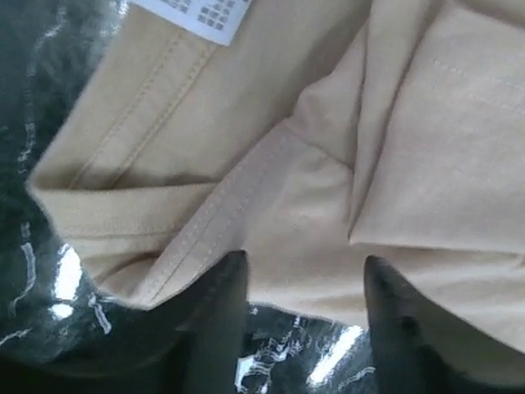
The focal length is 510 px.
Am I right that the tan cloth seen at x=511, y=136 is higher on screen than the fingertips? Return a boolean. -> true
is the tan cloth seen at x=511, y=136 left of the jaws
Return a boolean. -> false
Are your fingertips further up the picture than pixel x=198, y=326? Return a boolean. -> true
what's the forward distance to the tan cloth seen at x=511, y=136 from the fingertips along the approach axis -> 34 millimetres
